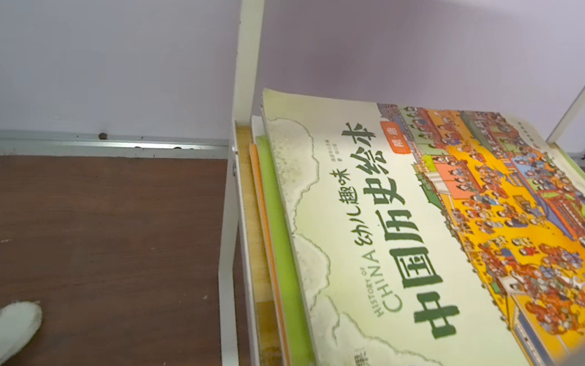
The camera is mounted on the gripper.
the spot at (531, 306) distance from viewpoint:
7 inches.
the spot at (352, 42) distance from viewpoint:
17 inches.
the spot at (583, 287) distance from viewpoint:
7 inches.
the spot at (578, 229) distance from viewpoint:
8 inches.
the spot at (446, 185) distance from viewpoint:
9 inches.
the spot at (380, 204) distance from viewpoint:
8 inches.
